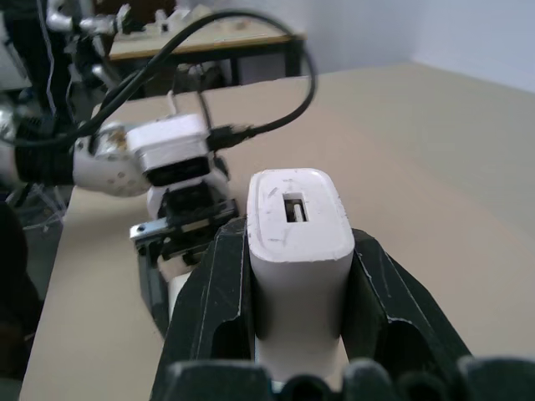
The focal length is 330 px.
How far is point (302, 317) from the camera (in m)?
0.075
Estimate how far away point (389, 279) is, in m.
0.066
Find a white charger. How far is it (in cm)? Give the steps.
Position in the image: (299, 236)
Opposite edges: (255, 277), (349, 270)
Size in the image = √((349 − 255)² + (277 − 270)²) = 94 px
Real size ≈ 2.0 cm
Depth = focal length × real size ÷ size in the image = 330 × 2.0 ÷ 94 = 7.0 cm
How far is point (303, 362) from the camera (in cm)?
8.7
